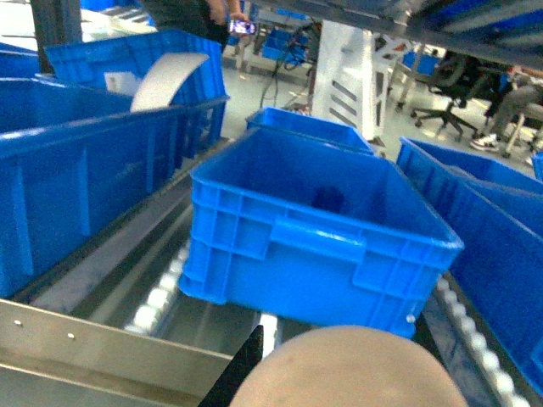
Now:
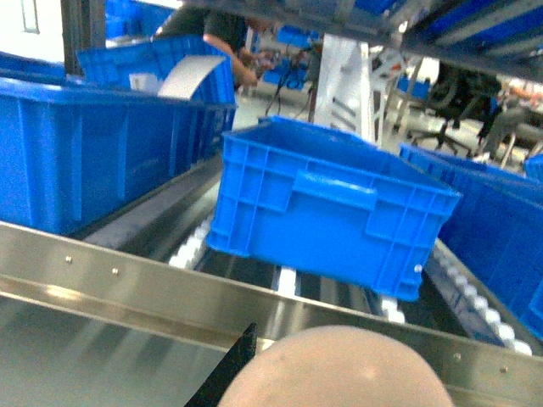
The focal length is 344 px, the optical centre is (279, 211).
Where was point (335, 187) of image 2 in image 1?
[318, 238]
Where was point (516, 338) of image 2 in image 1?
[515, 392]
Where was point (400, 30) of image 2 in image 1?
[405, 16]
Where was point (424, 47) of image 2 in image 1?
[430, 34]
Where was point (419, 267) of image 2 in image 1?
[412, 317]
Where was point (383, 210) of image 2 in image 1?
[374, 260]
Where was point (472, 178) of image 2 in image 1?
[476, 193]
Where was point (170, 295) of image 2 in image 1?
[133, 359]
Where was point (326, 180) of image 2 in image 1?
[308, 230]
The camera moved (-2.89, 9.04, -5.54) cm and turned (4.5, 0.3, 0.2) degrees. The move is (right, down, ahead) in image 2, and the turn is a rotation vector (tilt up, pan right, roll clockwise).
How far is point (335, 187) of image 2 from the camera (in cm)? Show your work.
Same point in image 1: (318, 238)
Lens distortion: small
Without the rotation = (318, 238) rotated by (-4.5, -0.3, -0.2) degrees = (317, 265)
Disparity in y = 265 - 187 = 78 px
Pixels from centre = 265 - 211 = 54 px
Depth = (focal length · move down - pixels from centre · move ahead) / disparity = (344 · 9.04 - 54 · (-5.54)) / 78 = (3109.76 - (-299.16)) / 78 = 3408.92 / 78 = 43.7 cm
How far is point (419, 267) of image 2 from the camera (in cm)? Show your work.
Same point in image 1: (412, 317)
Lens distortion: small
Without the rotation = (412, 317) rotated by (-4.5, -0.3, -0.2) degrees = (414, 347)
Disparity in y = 347 - 267 = 80 px
Pixels from centre = 347 - 211 = 136 px
Depth = (focal length · move down - pixels from centre · move ahead) / disparity = (344 · 9.04 - 136 · (-5.54)) / 80 = (3109.76 - (-753.44)) / 80 = 3863.2 / 80 = 48.3 cm
